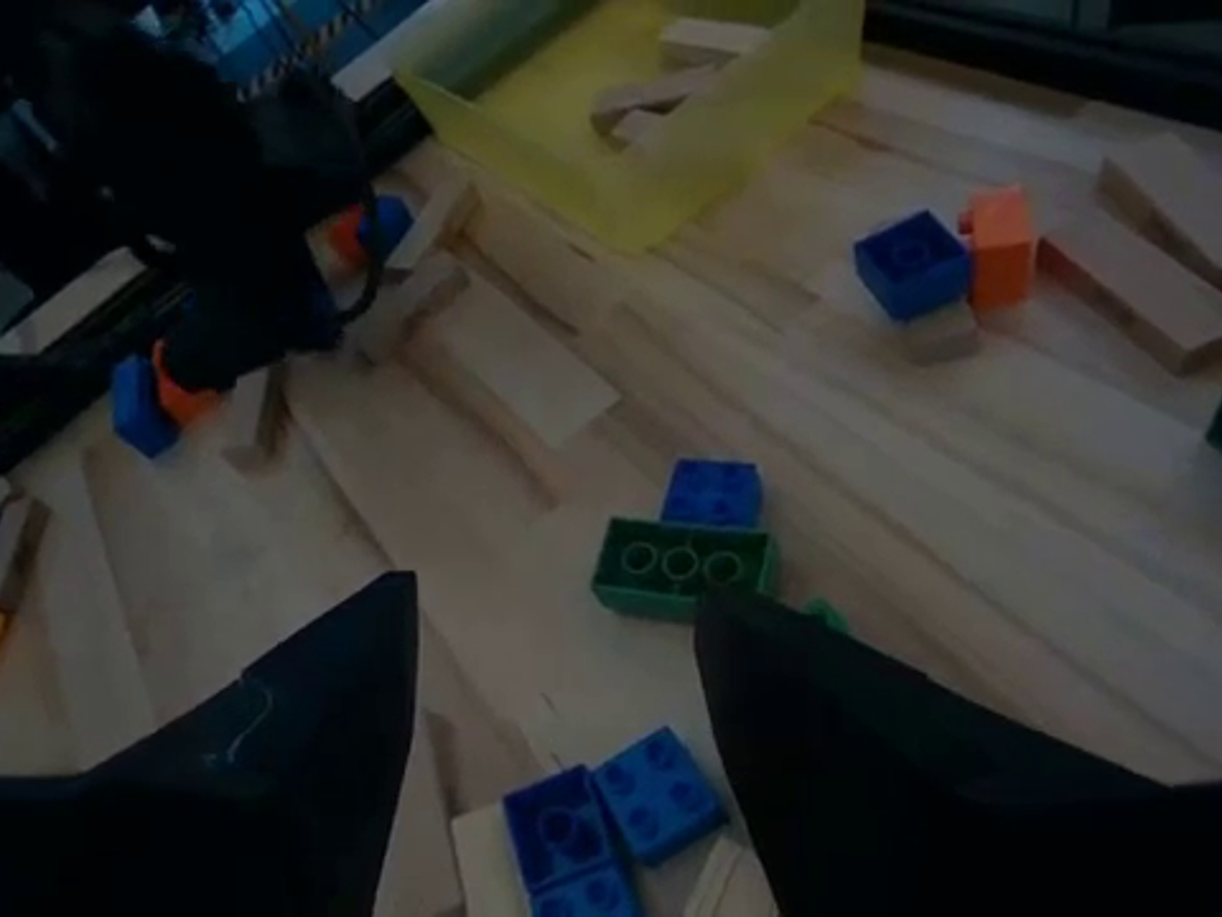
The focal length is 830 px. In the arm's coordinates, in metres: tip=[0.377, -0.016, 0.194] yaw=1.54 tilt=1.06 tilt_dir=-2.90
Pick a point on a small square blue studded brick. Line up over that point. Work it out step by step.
Small square blue studded brick: at (716, 487)
Going straight down, the gripper lands at: (808, 879)
Offset right in the picture ~ -0.002 m
Offset up in the picture ~ 0.136 m
Picture right, in the arm's axes = (cos(yaw), sin(yaw)) = (cos(1.54), sin(1.54)) = (0.031, 1.000)
Picture up, in the arm's axes = (-sin(yaw), cos(yaw)) = (-1.000, 0.031)
Move = offset right * picture right + offset up * picture up = -0.002 * (0.031, 1.000) + 0.136 * (-1.000, 0.031) = (-0.136, 0.002) m
Goal = tip + move = (0.377, -0.016) + (-0.136, 0.002) = (0.241, -0.014) m
Distance to move = sqrt((-0.136)**2 + 0.002**2) = 0.136 m
Lined up already (within 0.02 m)? 0.136 >= 0.02, so no
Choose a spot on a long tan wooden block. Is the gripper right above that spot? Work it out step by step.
Long tan wooden block: at (1157, 301)
Going straight down, the gripper lands at: (808, 879)
Offset right in the picture ~ 0.165 m
Offset up in the picture ~ 0.178 m
Picture right, in the arm's axes = (cos(yaw), sin(yaw)) = (cos(1.54), sin(1.54)) = (0.031, 1.000)
Picture up, in the arm's axes = (-sin(yaw), cos(yaw)) = (-1.000, 0.031)
Move = offset right * picture right + offset up * picture up = 0.165 * (0.031, 1.000) + 0.178 * (-1.000, 0.031) = (-0.173, 0.171) m
Goal = tip + move = (0.377, -0.016) + (-0.173, 0.171) = (0.204, 0.155) m
Distance to move = sqrt((-0.173)**2 + 0.171**2) = 0.243 m
Lined up (within 0.02 m)? 0.243 >= 0.02, so no
